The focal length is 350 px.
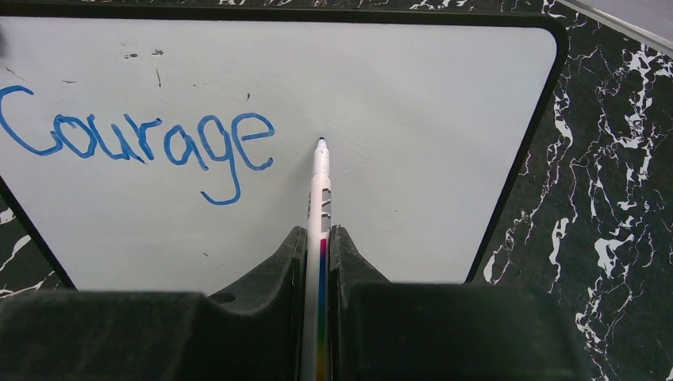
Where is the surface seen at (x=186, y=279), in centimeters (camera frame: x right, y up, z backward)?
(-10.8, -6.1, -24.5)

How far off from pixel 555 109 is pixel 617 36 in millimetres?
153

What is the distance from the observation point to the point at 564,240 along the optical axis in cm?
34.5

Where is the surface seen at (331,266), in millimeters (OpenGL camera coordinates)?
(-2, -24, -113)

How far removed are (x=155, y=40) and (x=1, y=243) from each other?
26.0 centimetres

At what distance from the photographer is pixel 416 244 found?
24.3cm

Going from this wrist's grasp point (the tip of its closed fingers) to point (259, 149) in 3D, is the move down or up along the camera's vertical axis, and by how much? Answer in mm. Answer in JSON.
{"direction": "up", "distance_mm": 42}

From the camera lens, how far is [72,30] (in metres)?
0.14

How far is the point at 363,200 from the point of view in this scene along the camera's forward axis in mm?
215

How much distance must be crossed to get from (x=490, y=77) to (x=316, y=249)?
124 millimetres

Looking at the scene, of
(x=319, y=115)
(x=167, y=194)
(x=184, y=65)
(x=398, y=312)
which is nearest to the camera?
(x=398, y=312)

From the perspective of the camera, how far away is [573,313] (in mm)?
325

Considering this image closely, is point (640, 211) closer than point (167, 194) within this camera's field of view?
No

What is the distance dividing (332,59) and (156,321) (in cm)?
15.1

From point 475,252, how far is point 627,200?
0.24 metres

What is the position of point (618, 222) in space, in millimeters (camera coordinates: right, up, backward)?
(296, -30, -358)

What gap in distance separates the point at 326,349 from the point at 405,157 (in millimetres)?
124

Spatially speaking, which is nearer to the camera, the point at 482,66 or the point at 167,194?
the point at 482,66

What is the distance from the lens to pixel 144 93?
0.16 m

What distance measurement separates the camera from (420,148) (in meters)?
0.20

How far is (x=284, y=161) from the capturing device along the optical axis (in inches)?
7.62

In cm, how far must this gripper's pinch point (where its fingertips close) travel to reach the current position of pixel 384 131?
7.2

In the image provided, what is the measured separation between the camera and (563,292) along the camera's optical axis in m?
0.33

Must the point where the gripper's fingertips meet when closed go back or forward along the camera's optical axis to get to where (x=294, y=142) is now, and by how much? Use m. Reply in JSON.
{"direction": "forward", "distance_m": 0.037}

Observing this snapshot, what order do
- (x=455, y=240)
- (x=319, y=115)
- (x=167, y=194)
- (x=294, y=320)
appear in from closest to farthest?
(x=294, y=320) → (x=319, y=115) → (x=167, y=194) → (x=455, y=240)

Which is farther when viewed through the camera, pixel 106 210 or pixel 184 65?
pixel 106 210

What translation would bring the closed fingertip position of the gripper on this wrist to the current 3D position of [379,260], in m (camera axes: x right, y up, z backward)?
(0.039, -0.031, -0.101)
